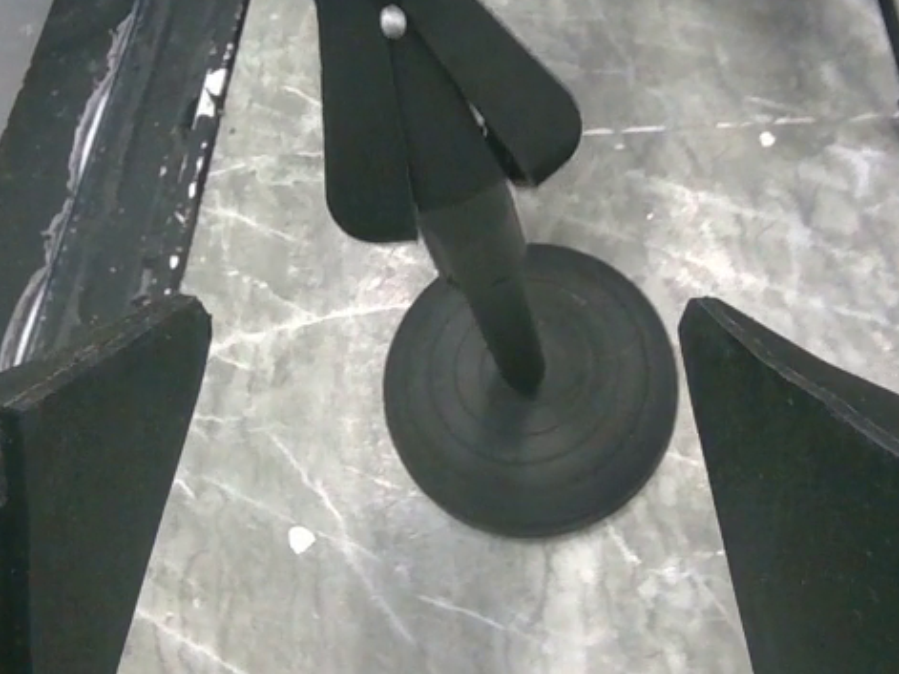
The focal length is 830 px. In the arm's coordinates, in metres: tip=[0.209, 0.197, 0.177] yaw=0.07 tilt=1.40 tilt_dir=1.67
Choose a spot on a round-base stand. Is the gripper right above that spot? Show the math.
Round-base stand: at (529, 466)
Going straight down, the gripper lands at: (437, 319)
Offset right in the image ≈ -0.001 m
Offset up in the image ≈ 0.012 m (as if seen from straight overhead; perspective puts the point's pixel below the landing spot)
Image right, in the arm's axes = (cos(yaw), sin(yaw)) = (cos(0.07), sin(0.07)) = (0.998, 0.070)
Image up, in the arm's axes = (-sin(yaw), cos(yaw)) = (-0.070, 0.998)
Move = offset right * image right + offset up * image up = -0.001 * (0.998, 0.070) + 0.012 * (-0.070, 0.998) = (-0.002, 0.012) m
Goal = tip + move = (0.209, 0.197) + (-0.002, 0.012) = (0.207, 0.209) m
Distance to move = sqrt((-0.002)^2 + 0.012^2) = 0.012 m
Lined up (within 0.02 m)? 0.012 < 0.02, so yes
